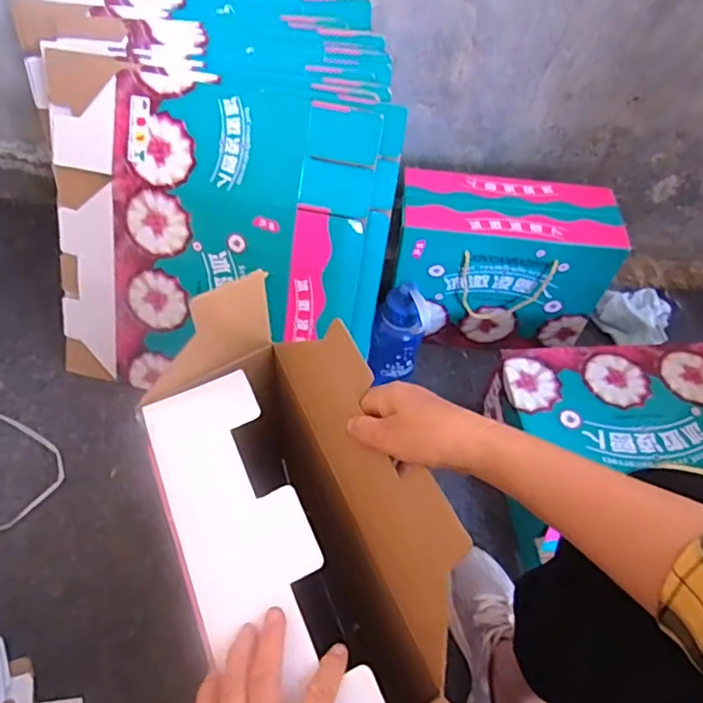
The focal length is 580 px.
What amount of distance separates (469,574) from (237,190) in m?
0.598

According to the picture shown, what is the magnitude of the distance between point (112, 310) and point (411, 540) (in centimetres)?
62.8

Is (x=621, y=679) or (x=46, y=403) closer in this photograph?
(x=621, y=679)

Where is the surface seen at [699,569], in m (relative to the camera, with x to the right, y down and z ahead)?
(0.174, 0.109, 0.290)

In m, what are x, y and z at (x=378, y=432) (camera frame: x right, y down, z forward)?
(0.019, 0.057, 0.410)

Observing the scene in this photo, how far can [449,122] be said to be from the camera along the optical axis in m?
0.953

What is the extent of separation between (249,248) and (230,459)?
421 millimetres

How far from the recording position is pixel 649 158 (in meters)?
1.018

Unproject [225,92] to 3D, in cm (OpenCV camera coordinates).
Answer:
(-16.7, -34.2, 76.8)

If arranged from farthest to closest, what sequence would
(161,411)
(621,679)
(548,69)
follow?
(548,69) > (161,411) > (621,679)

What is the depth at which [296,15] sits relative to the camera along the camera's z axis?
31.43 inches

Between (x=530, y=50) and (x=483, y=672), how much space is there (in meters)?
0.843

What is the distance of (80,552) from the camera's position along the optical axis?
2.569ft

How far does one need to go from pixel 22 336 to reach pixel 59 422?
0.205 m

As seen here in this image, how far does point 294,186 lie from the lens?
2.548 ft

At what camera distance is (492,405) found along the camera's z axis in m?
0.914

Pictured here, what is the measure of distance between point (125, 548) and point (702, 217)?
3.879 feet

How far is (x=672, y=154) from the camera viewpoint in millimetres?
1014

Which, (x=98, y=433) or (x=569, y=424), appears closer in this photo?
(x=569, y=424)

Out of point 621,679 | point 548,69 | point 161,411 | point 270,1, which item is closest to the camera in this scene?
point 621,679

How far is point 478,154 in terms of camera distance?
101.2 cm

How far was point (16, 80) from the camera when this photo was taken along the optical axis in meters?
0.914
